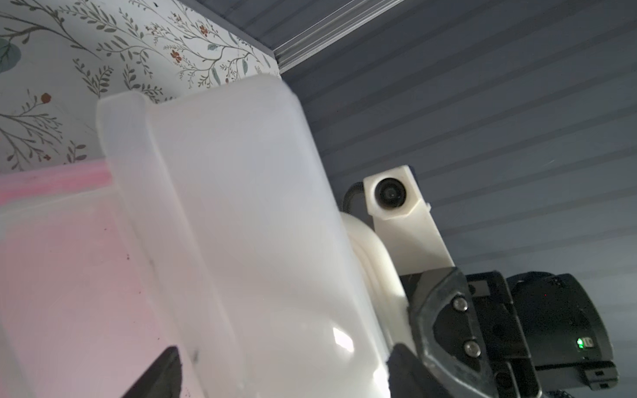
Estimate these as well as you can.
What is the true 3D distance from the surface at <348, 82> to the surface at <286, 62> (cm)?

~15.7 centimeters

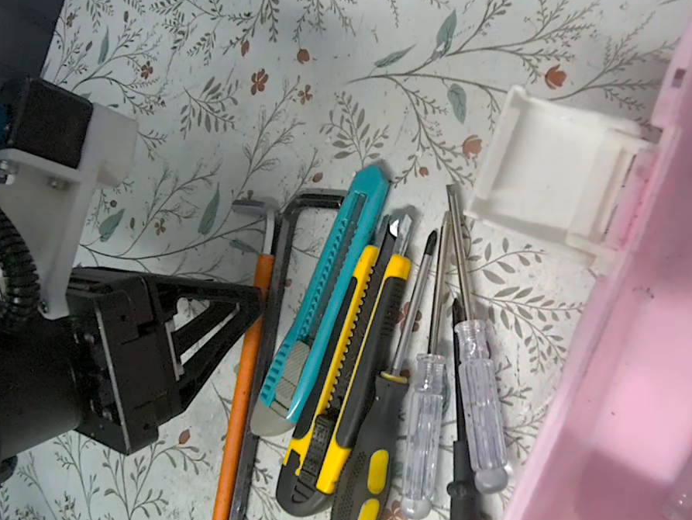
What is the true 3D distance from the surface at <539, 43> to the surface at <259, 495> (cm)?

~28.8 centimeters

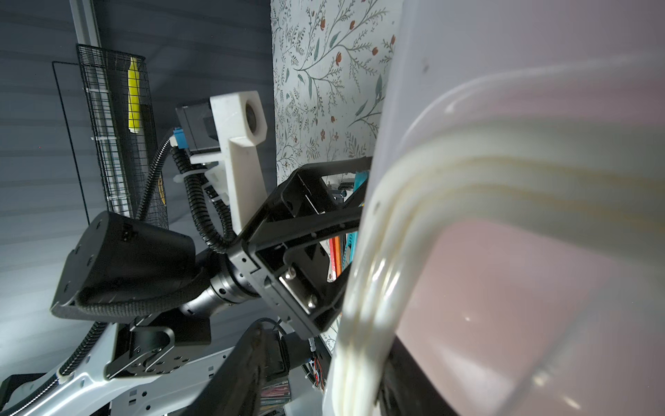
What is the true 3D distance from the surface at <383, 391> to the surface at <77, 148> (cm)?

~70.8 centimeters

